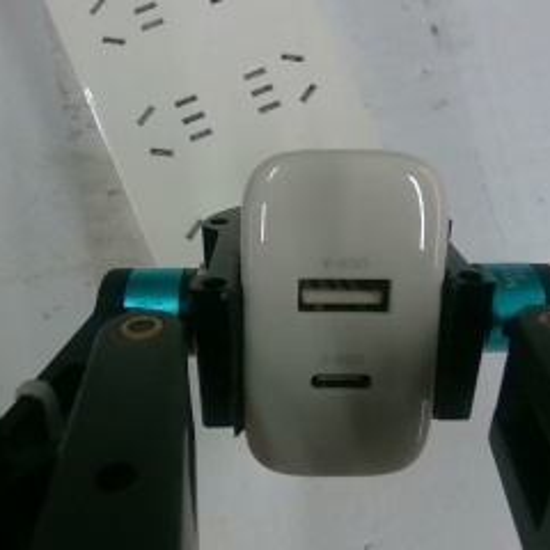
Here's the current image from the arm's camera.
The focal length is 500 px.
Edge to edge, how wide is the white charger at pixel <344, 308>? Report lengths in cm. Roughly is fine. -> 3 cm
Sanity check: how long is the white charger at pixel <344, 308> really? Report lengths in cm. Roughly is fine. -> 6 cm
